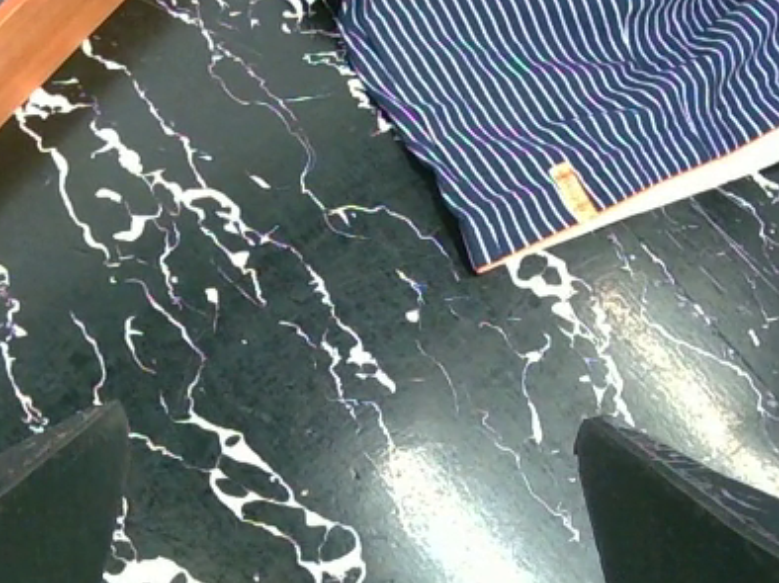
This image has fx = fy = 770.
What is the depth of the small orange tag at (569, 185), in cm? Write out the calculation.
Real size ≈ 3.1 cm
Edges: (557, 164), (590, 220)
Apparent size = √((590 - 557)² + (220 - 164)²) = 65 px
Distance = focal length · real size / apparent size = 770 · 3.1 / 65 = 36.7 cm
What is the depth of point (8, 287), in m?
0.337
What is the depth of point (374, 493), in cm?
32.8
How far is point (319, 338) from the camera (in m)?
0.344
